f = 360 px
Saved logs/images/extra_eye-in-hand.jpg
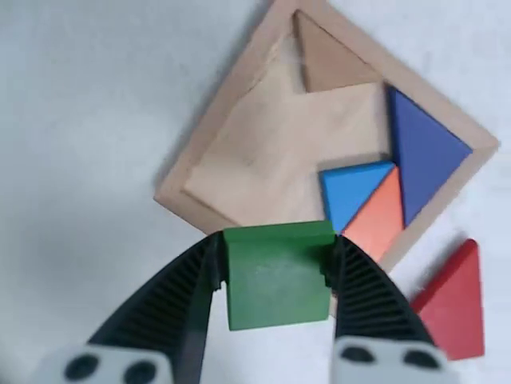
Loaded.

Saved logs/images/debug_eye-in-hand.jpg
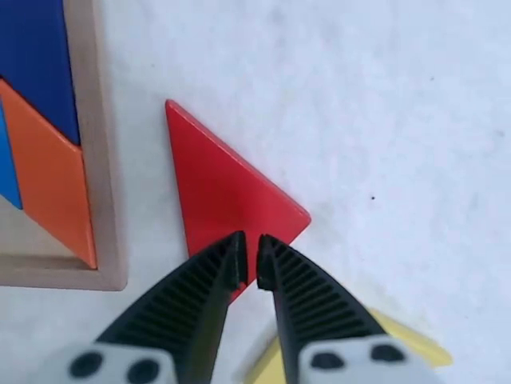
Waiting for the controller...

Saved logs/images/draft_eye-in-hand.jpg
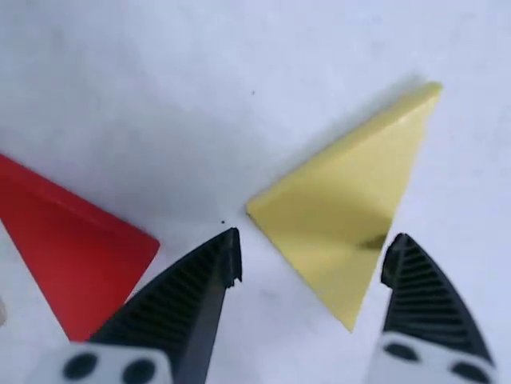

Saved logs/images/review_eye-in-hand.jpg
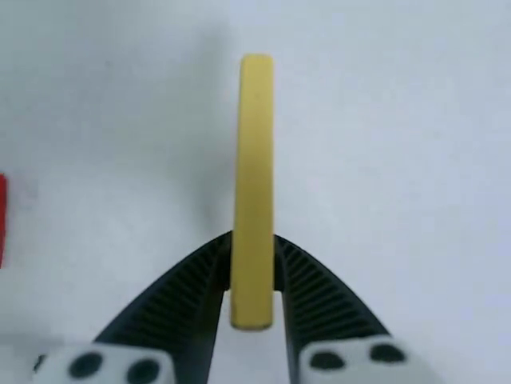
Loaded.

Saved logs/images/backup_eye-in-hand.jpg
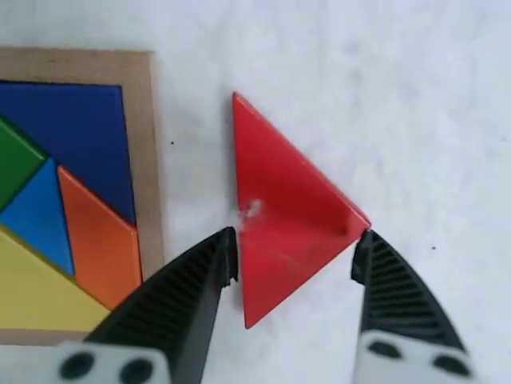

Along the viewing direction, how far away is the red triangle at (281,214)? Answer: Close to 134 mm.
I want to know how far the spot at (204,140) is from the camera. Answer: I'd estimate 131 mm.
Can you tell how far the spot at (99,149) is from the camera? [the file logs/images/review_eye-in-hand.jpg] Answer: 155 mm from the camera.
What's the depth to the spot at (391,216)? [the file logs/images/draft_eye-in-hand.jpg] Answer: Approximately 127 mm.
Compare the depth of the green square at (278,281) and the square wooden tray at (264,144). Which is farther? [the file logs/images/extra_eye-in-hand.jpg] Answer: It would be the square wooden tray.
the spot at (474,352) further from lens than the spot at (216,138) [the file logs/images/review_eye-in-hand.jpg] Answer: yes
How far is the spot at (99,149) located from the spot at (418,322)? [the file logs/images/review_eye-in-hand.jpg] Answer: They're about 185 mm apart.
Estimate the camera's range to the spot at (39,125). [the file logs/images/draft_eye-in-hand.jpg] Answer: Estimated at 119 mm.
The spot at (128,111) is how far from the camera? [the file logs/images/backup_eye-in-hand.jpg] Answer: Depth: 119 mm.
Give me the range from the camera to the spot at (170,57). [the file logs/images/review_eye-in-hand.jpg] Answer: Somewhere near 134 mm.
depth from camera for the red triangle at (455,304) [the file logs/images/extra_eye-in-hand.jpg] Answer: It's roughly 191 mm from the lens.
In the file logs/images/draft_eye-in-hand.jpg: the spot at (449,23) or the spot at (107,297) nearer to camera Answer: The spot at (449,23), I think.
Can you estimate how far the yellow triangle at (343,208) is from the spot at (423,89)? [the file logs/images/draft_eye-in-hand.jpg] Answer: roughly 45 mm
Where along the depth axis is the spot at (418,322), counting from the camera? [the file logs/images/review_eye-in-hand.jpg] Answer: Close to 198 mm.
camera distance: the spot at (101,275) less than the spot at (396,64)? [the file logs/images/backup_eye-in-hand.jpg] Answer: no
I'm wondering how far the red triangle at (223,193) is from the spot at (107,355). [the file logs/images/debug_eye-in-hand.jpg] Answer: Just about 70 mm.
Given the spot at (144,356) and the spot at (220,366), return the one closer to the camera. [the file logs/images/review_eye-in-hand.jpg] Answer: That would be the spot at (144,356).
